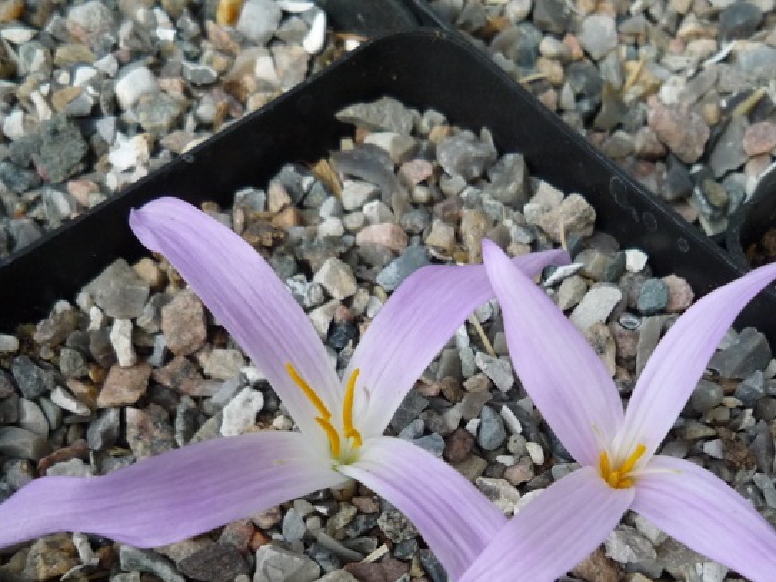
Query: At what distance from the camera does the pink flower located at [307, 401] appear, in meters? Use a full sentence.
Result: The estimated depth of the pink flower located at [307, 401] from the camera is 0.203 meters.
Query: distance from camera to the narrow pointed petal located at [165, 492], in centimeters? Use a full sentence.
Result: Relative to the camera, the narrow pointed petal located at [165, 492] sits at a depth of 17.7 centimeters.
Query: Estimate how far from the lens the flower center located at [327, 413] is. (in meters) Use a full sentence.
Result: Relative to the camera, the flower center located at [327, 413] sits at a depth of 0.200 meters.
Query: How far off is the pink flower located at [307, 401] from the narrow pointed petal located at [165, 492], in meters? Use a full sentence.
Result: Taking depth into account, the narrow pointed petal located at [165, 492] and the pink flower located at [307, 401] are 0.033 meters apart.
